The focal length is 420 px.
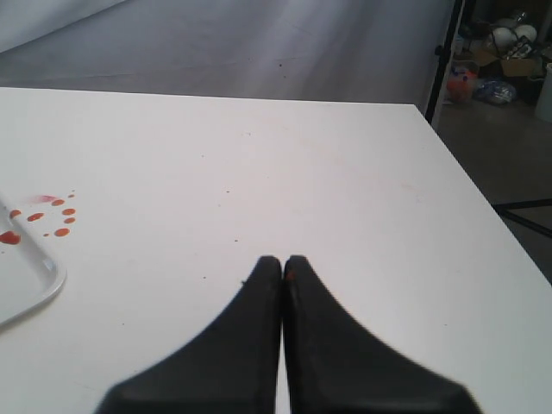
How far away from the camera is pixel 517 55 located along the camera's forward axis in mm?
2654

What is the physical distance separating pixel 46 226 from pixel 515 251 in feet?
1.593

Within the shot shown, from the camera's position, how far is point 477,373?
0.332 m

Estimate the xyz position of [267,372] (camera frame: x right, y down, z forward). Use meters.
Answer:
(-0.001, 0.026, 0.062)

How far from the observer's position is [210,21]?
4.179ft

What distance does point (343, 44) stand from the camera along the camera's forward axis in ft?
4.169

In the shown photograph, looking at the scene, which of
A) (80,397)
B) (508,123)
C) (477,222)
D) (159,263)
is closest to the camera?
(80,397)

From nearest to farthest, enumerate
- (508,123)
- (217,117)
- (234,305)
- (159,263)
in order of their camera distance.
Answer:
(234,305) → (159,263) → (217,117) → (508,123)

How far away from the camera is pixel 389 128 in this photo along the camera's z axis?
68.4 cm

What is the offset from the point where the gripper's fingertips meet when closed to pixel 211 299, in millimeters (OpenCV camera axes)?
(-57, 60, 250)

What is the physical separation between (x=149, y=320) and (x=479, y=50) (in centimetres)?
294.8

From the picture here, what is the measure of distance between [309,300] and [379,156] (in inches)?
21.25

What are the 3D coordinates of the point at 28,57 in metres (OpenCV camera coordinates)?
(-0.732, -0.399, 1.276)

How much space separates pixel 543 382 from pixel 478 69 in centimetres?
270.6

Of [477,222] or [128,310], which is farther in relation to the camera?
[477,222]

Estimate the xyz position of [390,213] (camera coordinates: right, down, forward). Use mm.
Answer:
(134, 26, 495)

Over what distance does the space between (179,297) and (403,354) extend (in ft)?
0.626

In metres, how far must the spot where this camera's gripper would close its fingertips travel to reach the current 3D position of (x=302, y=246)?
0.318

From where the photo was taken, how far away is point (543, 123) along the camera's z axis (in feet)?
8.098

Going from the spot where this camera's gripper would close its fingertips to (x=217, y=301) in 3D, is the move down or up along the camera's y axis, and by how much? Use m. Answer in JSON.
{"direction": "down", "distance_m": 0.062}

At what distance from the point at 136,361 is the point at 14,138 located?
1.318 ft

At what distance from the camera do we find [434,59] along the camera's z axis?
1184mm

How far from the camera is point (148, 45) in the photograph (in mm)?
1300

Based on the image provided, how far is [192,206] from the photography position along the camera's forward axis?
47.7cm

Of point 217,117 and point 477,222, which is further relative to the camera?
point 217,117

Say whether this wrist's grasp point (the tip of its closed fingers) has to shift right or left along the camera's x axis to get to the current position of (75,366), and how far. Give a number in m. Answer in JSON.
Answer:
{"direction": "left", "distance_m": 0.146}

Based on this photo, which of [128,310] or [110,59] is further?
[110,59]
